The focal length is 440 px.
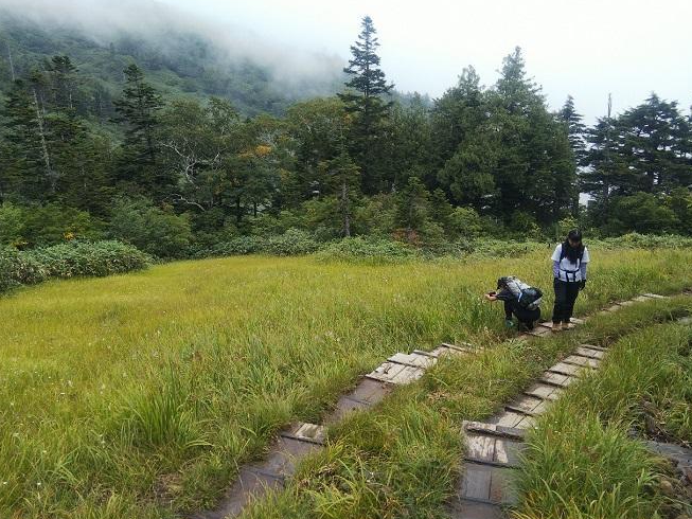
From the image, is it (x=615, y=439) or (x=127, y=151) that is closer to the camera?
(x=615, y=439)

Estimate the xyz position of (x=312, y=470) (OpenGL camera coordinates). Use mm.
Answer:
(-238, -1484, -3037)

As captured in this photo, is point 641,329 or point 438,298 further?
point 438,298

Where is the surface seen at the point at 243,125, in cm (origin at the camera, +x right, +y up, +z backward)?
(-891, 1161, -3797)

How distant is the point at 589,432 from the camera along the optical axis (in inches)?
119

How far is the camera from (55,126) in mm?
36192

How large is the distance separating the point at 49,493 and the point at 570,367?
15.9ft

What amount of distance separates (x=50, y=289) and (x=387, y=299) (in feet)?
37.0

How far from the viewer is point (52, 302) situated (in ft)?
34.0

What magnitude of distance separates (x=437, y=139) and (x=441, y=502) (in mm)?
39211

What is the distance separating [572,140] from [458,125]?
1661cm

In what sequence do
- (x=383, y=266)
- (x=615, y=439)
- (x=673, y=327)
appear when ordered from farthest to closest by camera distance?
1. (x=383, y=266)
2. (x=673, y=327)
3. (x=615, y=439)

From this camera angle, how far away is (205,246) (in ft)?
106

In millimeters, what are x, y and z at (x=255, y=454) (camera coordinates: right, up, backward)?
(-700, -1518, -3364)

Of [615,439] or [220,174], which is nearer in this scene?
[615,439]

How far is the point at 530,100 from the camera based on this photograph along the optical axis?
125 feet

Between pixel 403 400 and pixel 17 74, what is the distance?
10269cm

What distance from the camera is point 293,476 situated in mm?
3008

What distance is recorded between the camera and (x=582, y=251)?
627cm

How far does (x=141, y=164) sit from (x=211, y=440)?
38482 millimetres

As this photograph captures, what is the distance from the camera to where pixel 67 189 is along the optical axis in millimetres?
33858

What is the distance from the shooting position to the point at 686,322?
5.77 metres

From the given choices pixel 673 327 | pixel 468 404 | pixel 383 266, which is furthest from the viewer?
pixel 383 266
